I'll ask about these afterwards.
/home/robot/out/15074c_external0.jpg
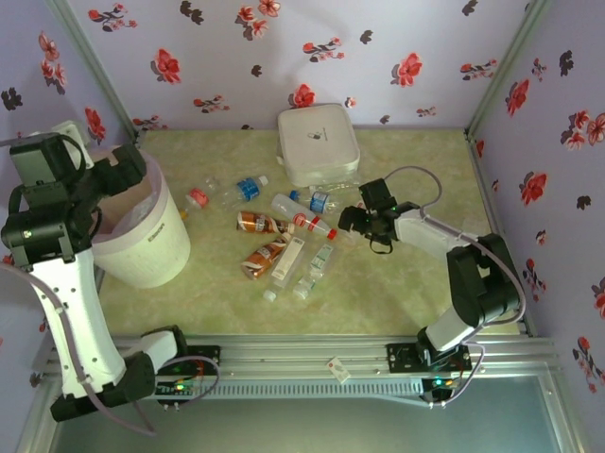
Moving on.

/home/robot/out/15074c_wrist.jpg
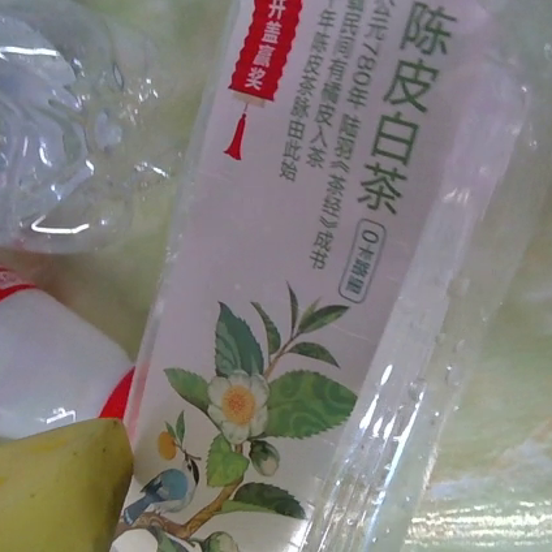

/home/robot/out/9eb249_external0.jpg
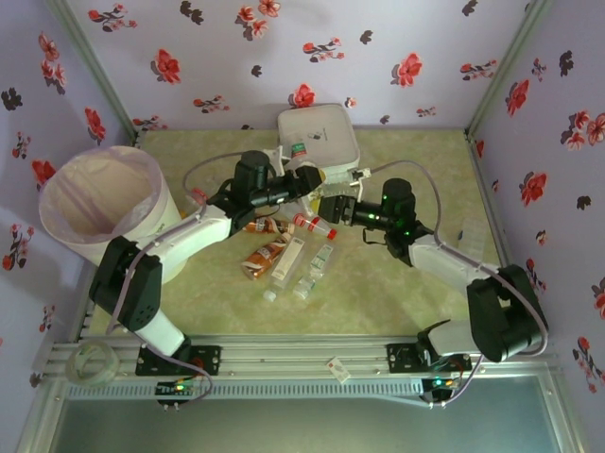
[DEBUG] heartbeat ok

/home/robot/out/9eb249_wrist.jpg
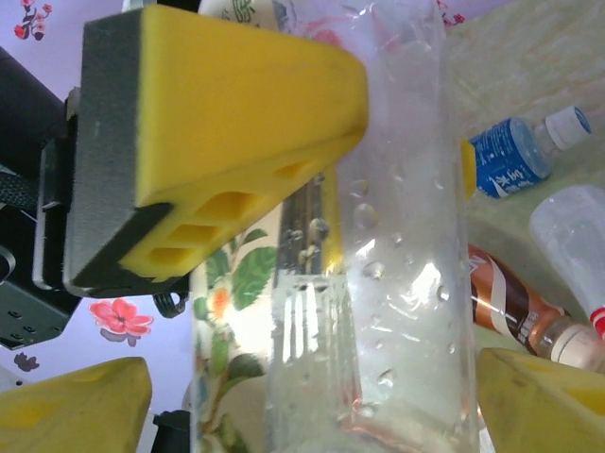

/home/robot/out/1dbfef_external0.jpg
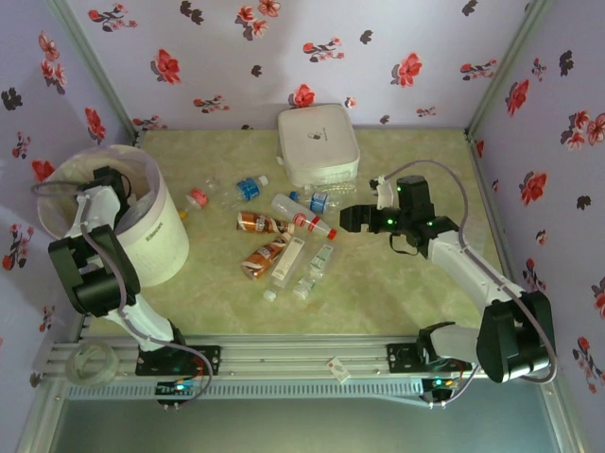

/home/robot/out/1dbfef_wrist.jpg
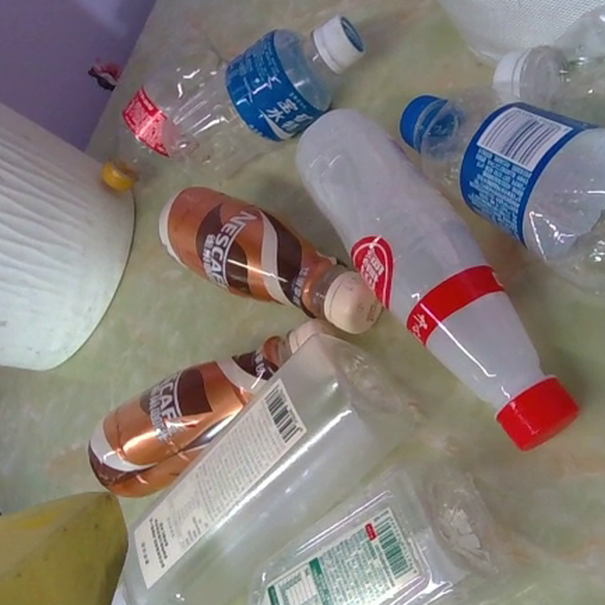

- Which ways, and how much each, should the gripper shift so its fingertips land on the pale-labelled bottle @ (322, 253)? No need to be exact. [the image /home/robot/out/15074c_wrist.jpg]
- Left 0.01 m, up 0.04 m and forward 0.00 m
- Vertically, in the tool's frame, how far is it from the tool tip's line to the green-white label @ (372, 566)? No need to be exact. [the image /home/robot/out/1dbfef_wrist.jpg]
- Down 0.10 m
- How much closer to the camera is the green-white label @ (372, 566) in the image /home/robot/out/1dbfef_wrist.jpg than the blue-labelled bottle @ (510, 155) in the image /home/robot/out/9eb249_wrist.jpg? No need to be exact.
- 0.11 m
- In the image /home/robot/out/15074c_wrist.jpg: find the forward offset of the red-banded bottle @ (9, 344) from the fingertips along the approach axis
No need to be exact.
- 0.05 m
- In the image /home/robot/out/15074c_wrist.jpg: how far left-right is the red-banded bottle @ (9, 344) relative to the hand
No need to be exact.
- Left 0.10 m
